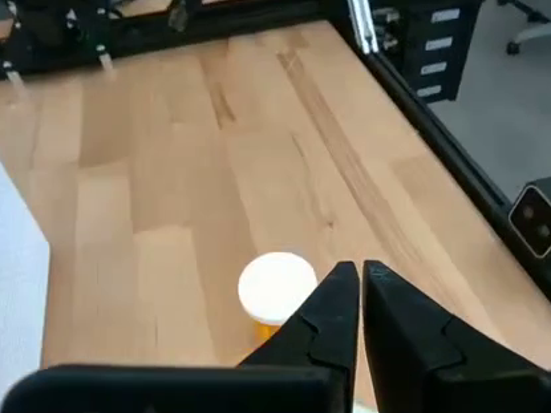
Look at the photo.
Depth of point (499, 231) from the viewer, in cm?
34.6

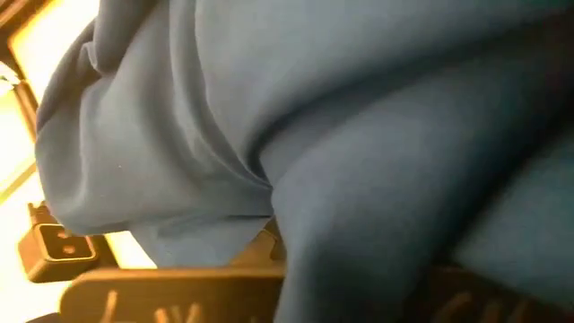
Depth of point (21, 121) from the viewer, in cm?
39.3

